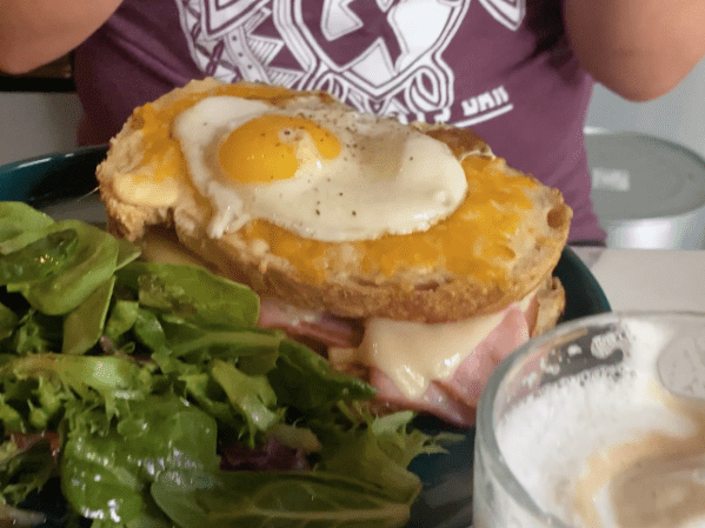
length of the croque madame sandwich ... 152 mm
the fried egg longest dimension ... 95 mm
